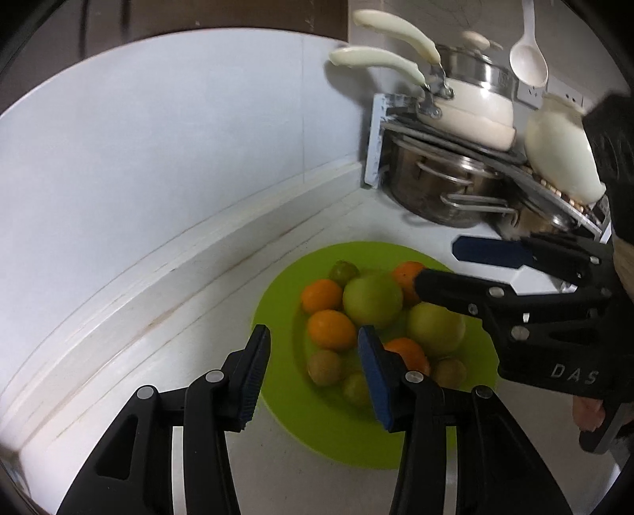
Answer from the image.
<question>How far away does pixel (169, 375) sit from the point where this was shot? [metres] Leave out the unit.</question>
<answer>0.172</answer>
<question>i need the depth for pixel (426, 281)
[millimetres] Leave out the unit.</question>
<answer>116</answer>
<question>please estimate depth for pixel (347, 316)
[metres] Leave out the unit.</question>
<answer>0.192</answer>
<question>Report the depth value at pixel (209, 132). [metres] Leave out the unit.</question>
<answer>0.177</answer>
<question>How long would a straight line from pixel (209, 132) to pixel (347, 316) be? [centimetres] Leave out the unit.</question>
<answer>20.0</answer>
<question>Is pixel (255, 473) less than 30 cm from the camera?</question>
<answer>Yes</answer>
